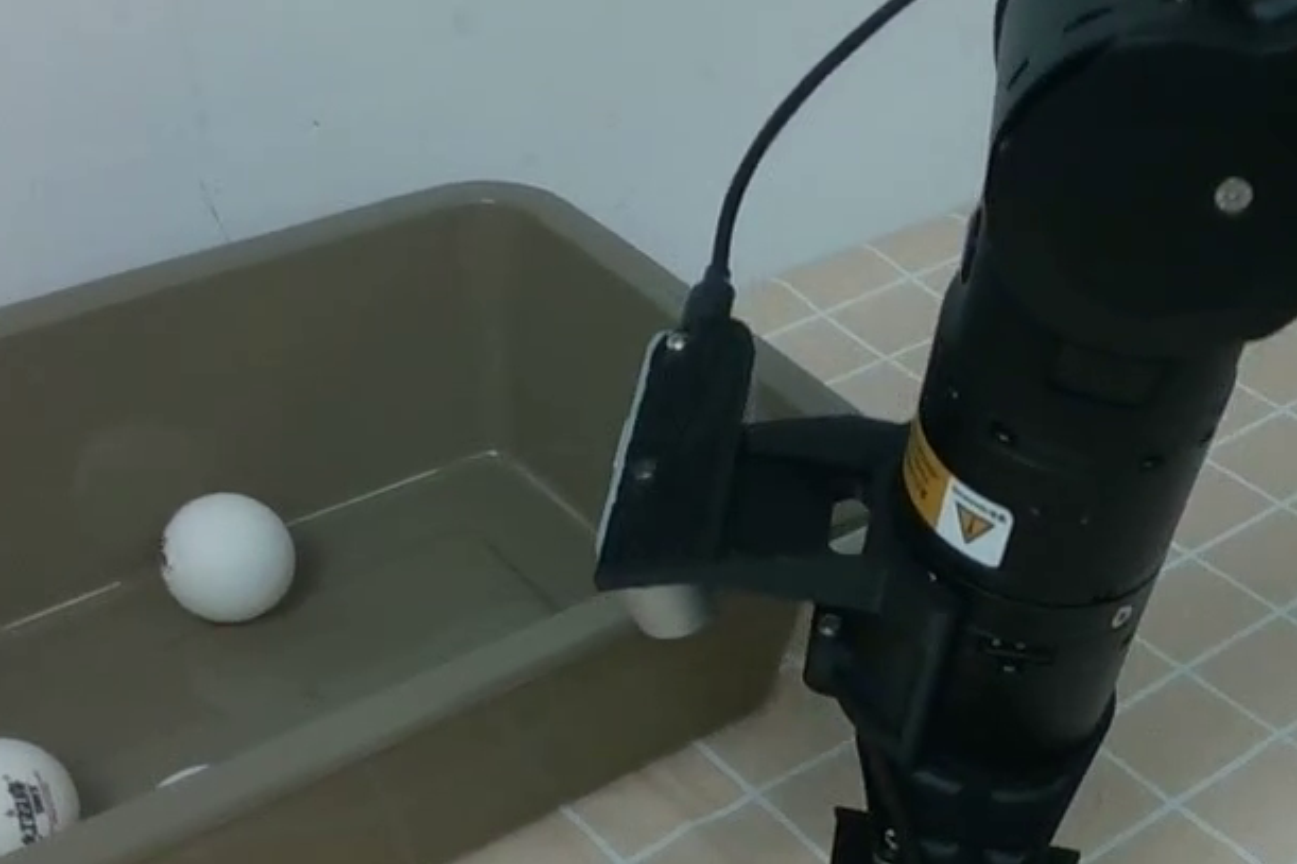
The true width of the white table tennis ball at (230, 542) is 4.0 centimetres.
